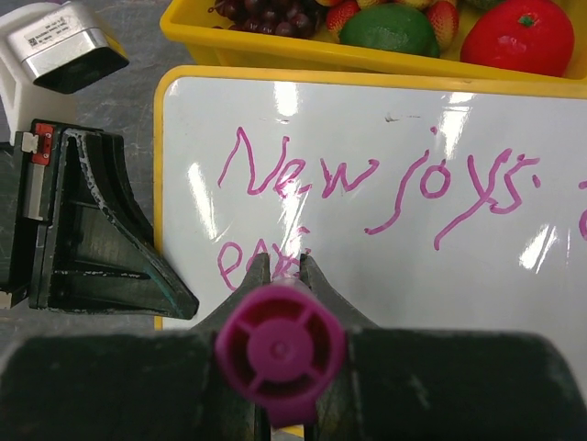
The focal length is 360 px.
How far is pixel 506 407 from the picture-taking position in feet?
0.12

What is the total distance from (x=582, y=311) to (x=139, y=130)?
0.39 m

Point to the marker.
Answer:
[282,349]

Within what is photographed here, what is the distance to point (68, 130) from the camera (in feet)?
0.58

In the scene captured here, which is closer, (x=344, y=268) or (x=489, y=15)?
(x=344, y=268)

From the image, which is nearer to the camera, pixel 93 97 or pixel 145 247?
pixel 145 247

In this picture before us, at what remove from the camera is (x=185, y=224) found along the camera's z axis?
21.2 cm

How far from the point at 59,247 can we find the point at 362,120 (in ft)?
0.56

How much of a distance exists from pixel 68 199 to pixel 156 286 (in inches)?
2.63

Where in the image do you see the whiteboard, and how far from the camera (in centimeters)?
(440, 266), 17.5 centimeters

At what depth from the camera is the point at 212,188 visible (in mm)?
203

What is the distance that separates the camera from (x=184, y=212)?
0.692ft

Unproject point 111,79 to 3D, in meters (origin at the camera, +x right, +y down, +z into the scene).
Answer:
(-0.214, -0.167, 0.420)

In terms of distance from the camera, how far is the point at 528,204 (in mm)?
160

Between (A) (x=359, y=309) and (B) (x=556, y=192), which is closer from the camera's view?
(B) (x=556, y=192)

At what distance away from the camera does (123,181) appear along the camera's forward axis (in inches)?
8.29

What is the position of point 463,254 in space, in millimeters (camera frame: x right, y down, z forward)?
(82, 16, 171)

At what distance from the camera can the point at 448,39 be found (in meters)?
0.32

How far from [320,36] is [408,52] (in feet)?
0.38
